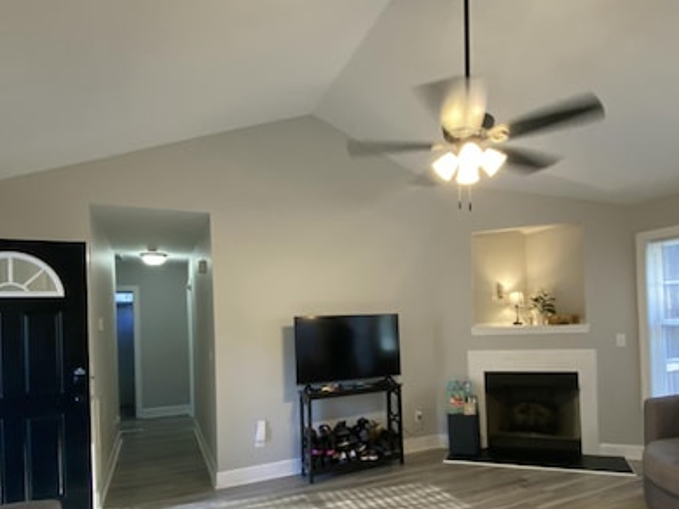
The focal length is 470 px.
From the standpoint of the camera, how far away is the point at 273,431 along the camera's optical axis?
4.13 metres

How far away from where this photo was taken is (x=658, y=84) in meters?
2.80

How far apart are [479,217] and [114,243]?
408 cm

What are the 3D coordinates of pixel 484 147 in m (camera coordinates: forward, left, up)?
(2.26, -0.69, 0.49)

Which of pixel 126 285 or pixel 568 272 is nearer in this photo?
pixel 568 272

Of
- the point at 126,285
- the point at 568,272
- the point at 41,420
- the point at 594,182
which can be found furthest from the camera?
the point at 126,285

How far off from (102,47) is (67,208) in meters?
1.68

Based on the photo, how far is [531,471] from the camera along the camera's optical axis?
3855 mm

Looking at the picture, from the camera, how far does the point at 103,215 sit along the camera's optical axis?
4.18m

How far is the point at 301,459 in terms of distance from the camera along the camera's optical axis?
413 cm

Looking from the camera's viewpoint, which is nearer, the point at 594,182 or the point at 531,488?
the point at 531,488

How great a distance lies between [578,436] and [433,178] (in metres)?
3.24

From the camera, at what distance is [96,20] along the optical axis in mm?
2300

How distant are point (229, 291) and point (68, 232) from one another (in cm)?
124

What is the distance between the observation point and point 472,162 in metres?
2.23

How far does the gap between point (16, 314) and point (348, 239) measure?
106 inches

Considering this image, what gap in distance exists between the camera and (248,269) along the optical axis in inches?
167

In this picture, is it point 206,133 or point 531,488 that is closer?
point 531,488

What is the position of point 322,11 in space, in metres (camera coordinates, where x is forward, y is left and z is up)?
(2.92, 0.08, 1.35)

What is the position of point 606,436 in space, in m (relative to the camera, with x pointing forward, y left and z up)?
(4.19, -2.60, -1.77)

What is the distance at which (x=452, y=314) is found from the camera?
488 centimetres

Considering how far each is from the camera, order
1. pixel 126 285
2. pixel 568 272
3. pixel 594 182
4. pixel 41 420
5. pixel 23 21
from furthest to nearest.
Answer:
1. pixel 126 285
2. pixel 568 272
3. pixel 594 182
4. pixel 41 420
5. pixel 23 21

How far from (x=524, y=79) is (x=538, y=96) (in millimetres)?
187
